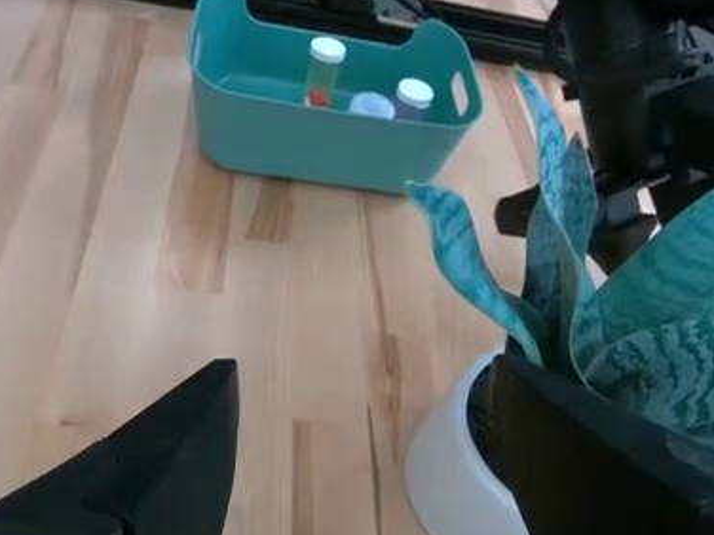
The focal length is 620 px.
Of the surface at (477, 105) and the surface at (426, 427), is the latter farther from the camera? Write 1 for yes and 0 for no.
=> 0
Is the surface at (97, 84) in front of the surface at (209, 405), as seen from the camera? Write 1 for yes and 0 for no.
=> 0
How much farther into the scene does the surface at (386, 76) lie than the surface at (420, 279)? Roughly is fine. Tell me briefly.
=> Approximately 10 centimetres.
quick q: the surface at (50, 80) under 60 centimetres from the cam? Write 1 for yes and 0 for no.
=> 1
